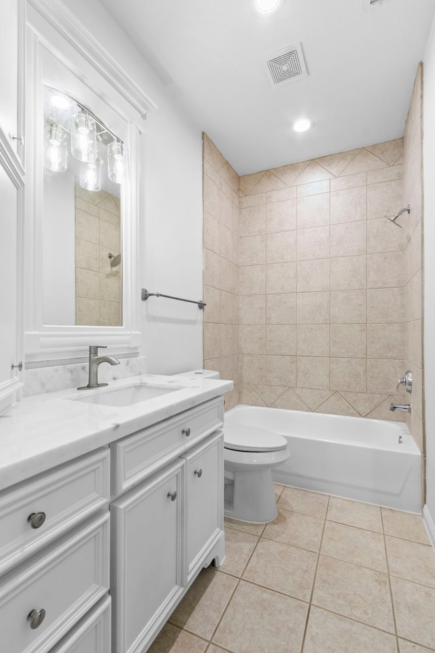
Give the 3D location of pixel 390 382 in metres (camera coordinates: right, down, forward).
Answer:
(1.37, 0.44, 2.53)

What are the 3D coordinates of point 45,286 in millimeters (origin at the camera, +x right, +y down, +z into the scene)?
(-660, -155, 1226)

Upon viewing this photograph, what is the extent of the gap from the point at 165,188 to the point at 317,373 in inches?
75.0

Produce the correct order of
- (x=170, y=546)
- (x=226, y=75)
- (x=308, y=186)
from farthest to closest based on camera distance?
(x=308, y=186) → (x=226, y=75) → (x=170, y=546)

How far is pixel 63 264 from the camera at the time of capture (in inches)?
51.1

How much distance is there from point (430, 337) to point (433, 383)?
0.24 meters

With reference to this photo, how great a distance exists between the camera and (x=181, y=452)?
1097 millimetres

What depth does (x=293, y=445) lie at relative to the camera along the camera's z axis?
222 cm

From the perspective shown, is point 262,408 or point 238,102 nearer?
point 238,102

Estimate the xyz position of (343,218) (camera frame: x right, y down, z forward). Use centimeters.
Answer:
(107, -92, 270)

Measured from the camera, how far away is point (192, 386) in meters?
1.33

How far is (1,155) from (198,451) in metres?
1.10

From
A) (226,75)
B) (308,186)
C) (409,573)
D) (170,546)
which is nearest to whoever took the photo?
(170,546)

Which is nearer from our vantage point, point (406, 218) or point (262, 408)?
point (406, 218)

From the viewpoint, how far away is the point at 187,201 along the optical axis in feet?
7.11

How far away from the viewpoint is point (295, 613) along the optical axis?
1195mm

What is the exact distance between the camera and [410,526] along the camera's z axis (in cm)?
177

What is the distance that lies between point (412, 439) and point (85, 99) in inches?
105

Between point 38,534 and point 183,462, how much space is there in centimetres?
56

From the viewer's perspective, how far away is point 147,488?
919 millimetres

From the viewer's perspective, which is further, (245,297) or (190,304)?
(245,297)

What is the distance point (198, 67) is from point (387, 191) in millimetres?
1701

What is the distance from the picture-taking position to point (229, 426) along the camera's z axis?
2098mm
